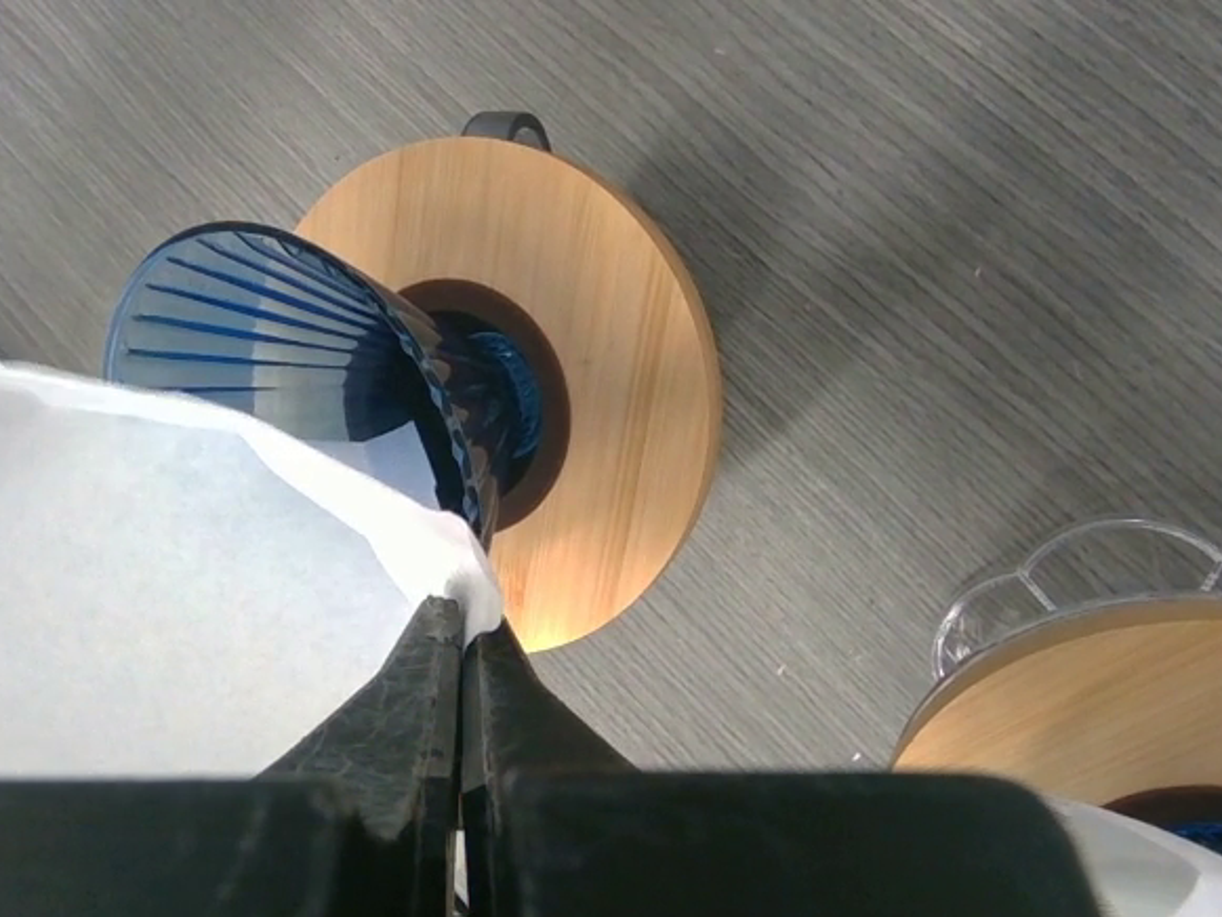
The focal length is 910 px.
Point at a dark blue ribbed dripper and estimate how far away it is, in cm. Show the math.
Location: (253, 327)
Edges: (132, 277), (532, 449)
Apparent span = √((532 - 132)² + (449 - 277)²) = 435 px
Physical span ≈ 8.9 cm
Distance = focal length × physical span / apparent span = 910 × 8.9 / 435 = 18.6 cm
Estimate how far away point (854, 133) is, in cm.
24.1
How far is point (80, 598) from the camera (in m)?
0.152
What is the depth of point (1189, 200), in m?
0.212
